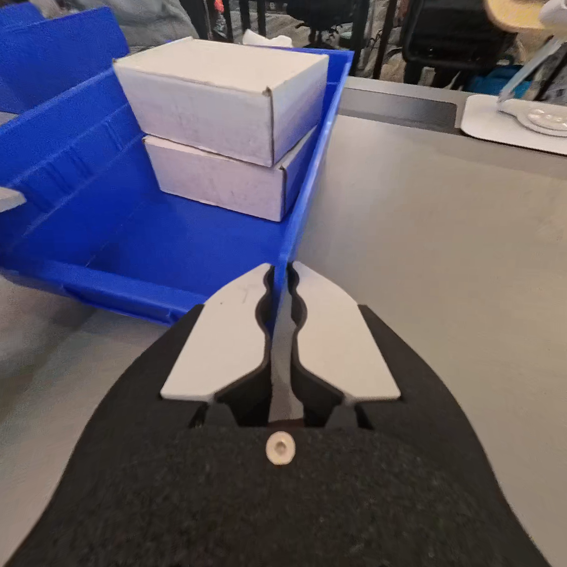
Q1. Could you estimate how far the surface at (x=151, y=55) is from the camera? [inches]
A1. approximately 8.3 in

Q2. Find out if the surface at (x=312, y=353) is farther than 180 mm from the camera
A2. no

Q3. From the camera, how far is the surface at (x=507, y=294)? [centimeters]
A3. approximately 20.0 cm

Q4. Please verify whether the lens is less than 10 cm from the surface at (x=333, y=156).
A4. no

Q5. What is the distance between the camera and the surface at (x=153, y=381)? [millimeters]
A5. approximately 66 mm

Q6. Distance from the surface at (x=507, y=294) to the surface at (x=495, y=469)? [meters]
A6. approximately 0.134 m

